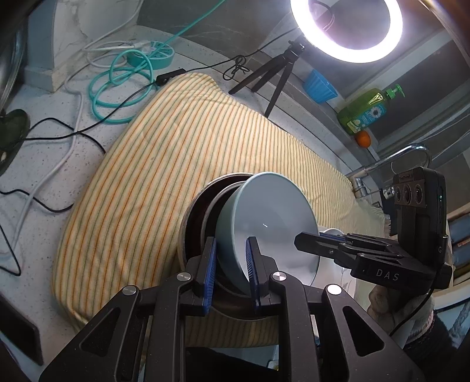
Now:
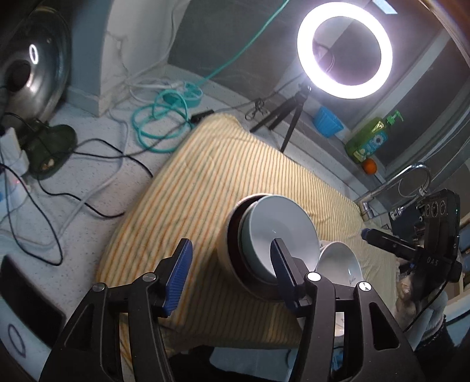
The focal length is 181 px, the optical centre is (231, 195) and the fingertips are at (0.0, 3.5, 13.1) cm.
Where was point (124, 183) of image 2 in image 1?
[74, 166]
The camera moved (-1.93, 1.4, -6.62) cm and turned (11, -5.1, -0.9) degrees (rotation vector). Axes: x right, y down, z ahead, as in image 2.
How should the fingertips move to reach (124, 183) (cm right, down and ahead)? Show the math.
In image 1: (74, 166)
Lens distortion: too large to triangulate
Estimated depth ≈ 26.5 cm
Right of the camera ≈ -18.0 cm
Down from the camera ≈ -2.0 cm
Offset = (right, down, depth) - fingertips = (-18.0, -2.0, 26.5) - (0.0, 3.5, 13.1) = (-18.0, -5.5, 13.4) cm
Between the fingers? no
